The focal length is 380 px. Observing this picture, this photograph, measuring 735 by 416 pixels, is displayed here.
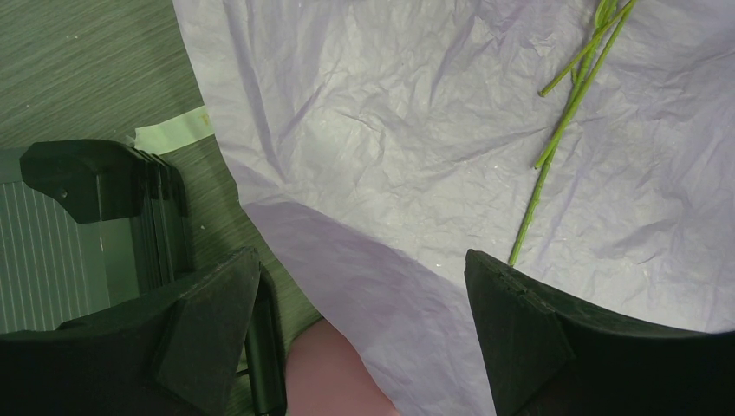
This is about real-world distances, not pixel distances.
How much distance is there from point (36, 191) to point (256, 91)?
141 millimetres

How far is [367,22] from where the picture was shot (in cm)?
29.0

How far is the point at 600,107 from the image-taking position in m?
0.343

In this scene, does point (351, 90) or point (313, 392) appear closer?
point (313, 392)

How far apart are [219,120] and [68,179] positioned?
97 millimetres

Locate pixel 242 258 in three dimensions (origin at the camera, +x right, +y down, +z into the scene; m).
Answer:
(-0.043, 0.017, 0.130)

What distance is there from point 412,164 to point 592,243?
0.605 ft

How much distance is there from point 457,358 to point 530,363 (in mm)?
213

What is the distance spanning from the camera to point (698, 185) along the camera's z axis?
352mm

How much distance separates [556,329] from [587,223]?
31.2cm

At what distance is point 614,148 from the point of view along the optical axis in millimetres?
345

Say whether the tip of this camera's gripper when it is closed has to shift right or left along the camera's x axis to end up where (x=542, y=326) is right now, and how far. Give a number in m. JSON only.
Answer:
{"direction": "right", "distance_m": 0.043}

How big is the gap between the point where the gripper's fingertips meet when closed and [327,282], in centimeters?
11.0

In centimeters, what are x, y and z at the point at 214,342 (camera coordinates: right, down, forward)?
(-4.3, 3.8, 10.5)

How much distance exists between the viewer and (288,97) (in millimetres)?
277

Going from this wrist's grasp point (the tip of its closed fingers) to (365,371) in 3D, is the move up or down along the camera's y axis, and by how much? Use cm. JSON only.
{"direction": "down", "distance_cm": 7.8}

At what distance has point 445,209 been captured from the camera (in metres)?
0.330

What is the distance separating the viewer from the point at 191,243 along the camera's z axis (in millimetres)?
307

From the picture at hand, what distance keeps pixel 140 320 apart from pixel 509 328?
90mm

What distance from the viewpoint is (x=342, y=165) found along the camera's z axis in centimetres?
31.0

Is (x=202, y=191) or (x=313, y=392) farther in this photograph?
(x=202, y=191)

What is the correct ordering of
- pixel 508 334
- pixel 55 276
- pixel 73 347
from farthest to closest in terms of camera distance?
pixel 55 276 → pixel 508 334 → pixel 73 347

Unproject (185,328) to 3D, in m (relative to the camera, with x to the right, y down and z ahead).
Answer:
(-0.044, 0.029, 0.089)

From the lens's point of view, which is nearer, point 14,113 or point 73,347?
point 73,347

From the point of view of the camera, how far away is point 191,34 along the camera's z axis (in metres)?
0.235

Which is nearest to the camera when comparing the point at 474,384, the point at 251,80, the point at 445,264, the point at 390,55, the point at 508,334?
the point at 508,334

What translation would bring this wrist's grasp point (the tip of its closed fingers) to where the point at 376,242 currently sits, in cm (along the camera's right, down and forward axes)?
(1.1, 1.1, 17.1)
